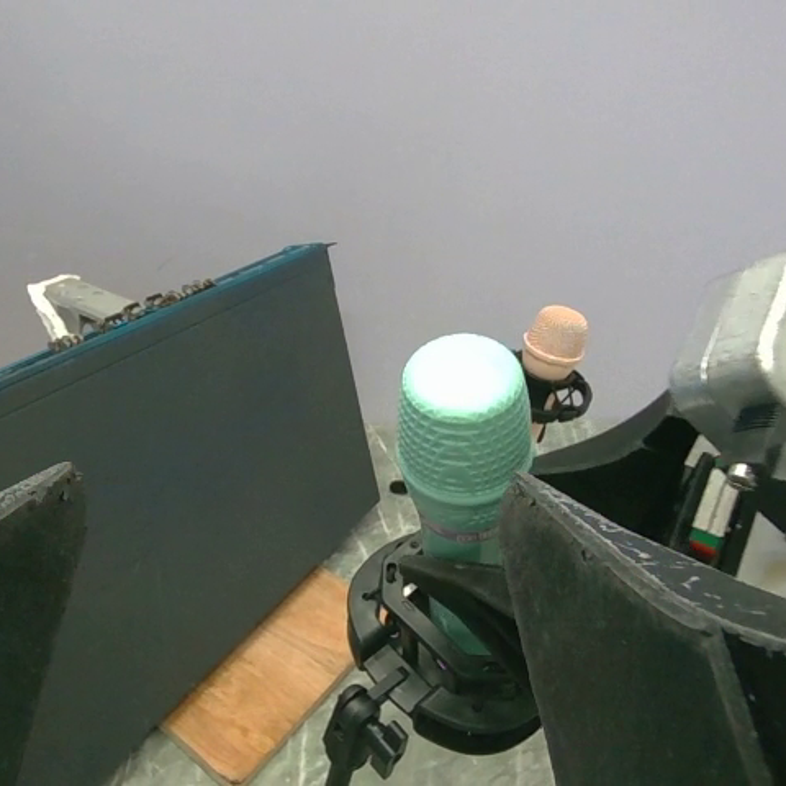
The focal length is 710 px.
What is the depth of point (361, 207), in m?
0.794
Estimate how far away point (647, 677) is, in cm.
8.4
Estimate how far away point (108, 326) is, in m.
0.512
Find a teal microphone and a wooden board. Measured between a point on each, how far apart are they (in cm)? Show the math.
Teal microphone: pixel (464, 449), depth ≈ 20.0 cm
Wooden board: pixel (262, 691), depth ≈ 59.3 cm
Offset in the image plane ≈ 25.0 cm
Depth offset = 59.3 - 20.0 = 39.3 cm
Total distance = √(offset in the image plane² + depth offset²) = √(25.0² + 39.3²) = 46.6 cm
